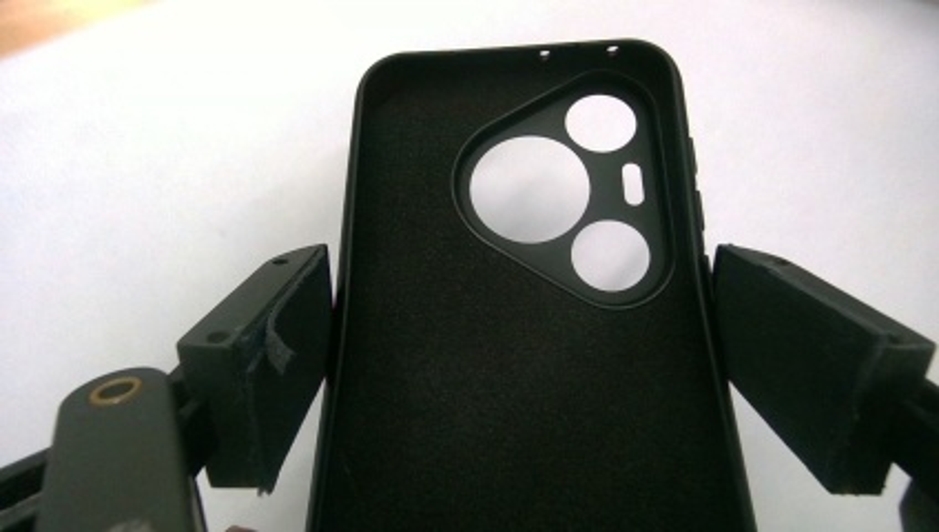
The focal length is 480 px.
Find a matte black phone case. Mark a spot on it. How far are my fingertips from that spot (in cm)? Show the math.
Where the fingertips would meet: pixel (512, 274), depth ≈ 11.2 cm
Matte black phone case: pixel (525, 411), depth ≈ 9.1 cm
Ahead = object depth − fingertip depth = 9.1 − 11.2 = -2.1 cm
Right of the fingertips ≈ 0.1 cm
Down from the fingertips ≈ 2.5 cm
Distance = √(ahead² + right² + down²) = √((-2.1)² + 0.1² + 2.5²) = 3.3 cm
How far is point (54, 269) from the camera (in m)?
0.151
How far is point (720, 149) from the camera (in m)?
0.193
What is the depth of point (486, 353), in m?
0.095
